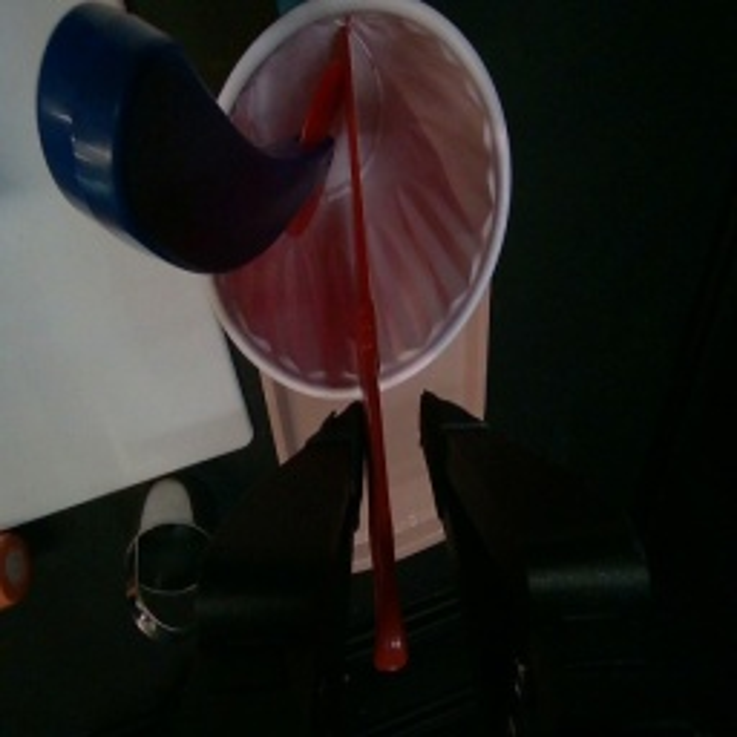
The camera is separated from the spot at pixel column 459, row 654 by 57 cm.
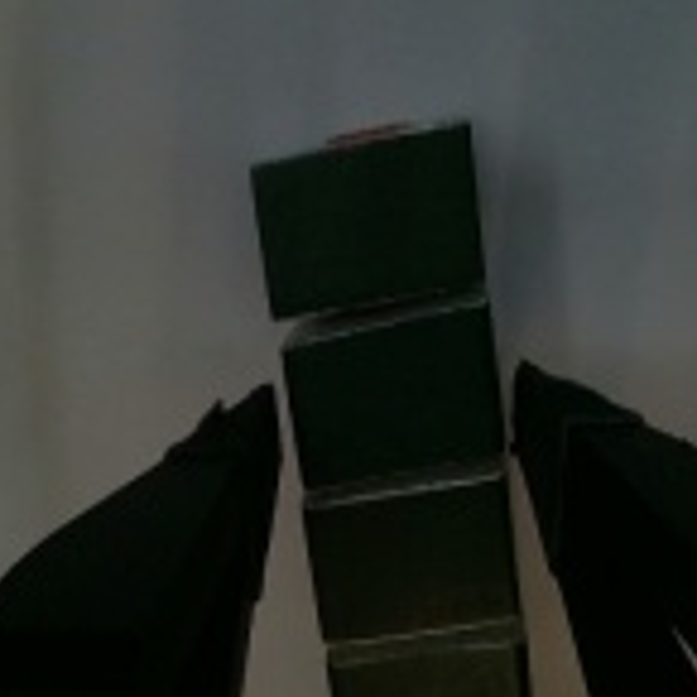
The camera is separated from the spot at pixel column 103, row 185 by 18 cm.
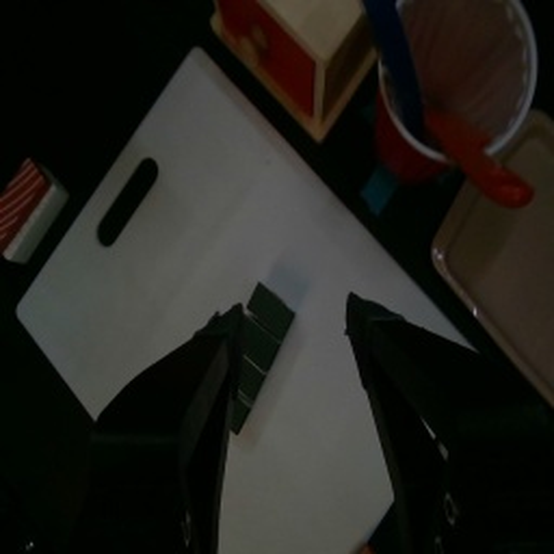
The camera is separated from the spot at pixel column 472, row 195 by 33 cm.
